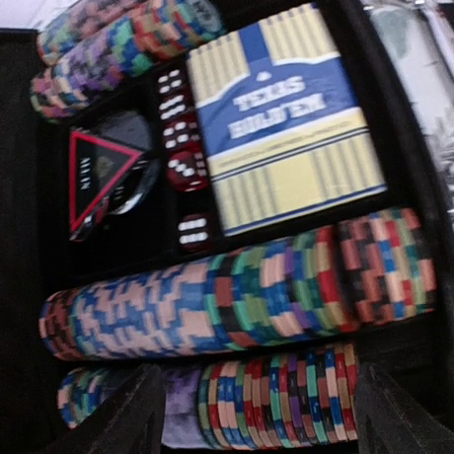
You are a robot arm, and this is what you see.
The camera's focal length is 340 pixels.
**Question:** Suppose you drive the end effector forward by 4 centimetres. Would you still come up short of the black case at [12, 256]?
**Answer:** yes

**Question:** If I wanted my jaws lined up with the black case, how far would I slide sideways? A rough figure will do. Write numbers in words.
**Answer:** fifteen centimetres left

